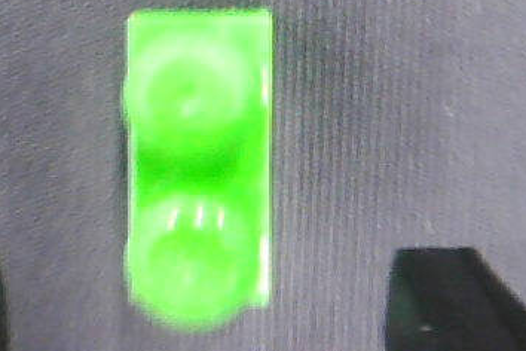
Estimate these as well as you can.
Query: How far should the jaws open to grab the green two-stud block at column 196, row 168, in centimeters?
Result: The green two-stud block at column 196, row 168 measures 2.9 centimeters across.
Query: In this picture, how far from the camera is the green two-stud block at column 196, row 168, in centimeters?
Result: From where the picture was taken, the green two-stud block at column 196, row 168 is about 14.3 centimeters away.
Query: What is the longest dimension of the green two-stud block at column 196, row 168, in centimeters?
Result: At full length, the green two-stud block at column 196, row 168 measures close to 6.3 centimeters.
